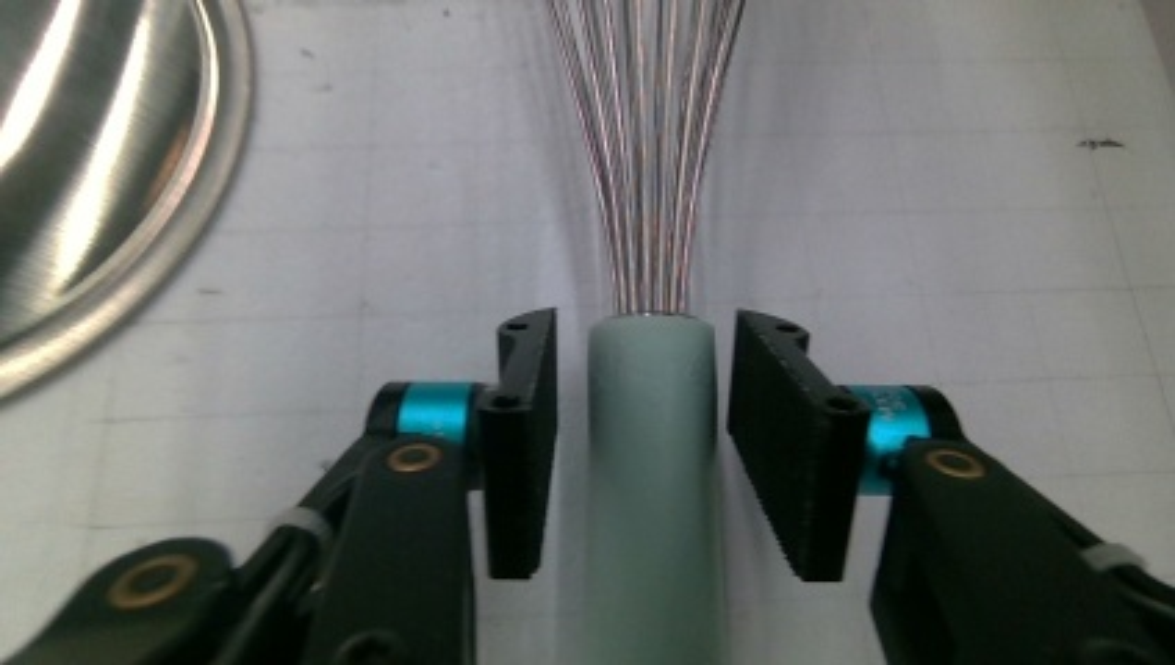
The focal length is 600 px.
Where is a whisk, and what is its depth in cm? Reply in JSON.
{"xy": [647, 48], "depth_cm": 10.0}
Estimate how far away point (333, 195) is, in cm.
13.0
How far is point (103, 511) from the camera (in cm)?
11.2
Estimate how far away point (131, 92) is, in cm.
12.9
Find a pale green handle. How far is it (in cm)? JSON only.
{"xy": [655, 547], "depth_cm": 8.0}
